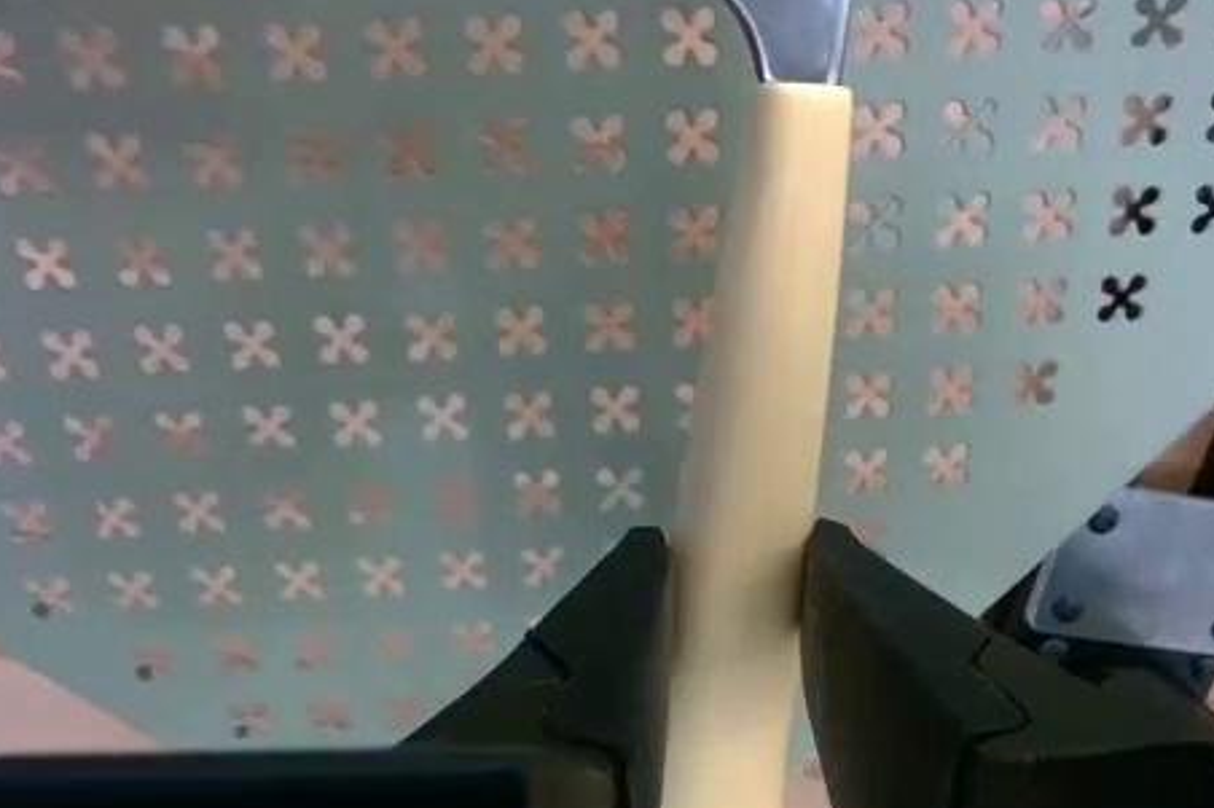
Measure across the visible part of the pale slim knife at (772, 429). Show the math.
True span ≈ 1.5 cm
Opposite edges: (697, 425), (823, 433)
Span in pixels = √((823 - 697)² + (433 - 425)²) = 126 px
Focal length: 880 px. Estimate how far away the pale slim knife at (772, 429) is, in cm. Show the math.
Distance from the camera = focal length · true span / span in pixels = 880 · 1.5 / 126 = 10.5 cm
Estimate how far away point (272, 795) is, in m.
0.035
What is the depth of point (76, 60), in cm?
9.8
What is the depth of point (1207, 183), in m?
0.111
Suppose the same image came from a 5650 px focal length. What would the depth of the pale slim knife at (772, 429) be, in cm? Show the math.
Distance from the camera = focal length · true span / span in pixels = 5650 · 1.5 / 126 = 67.3 cm
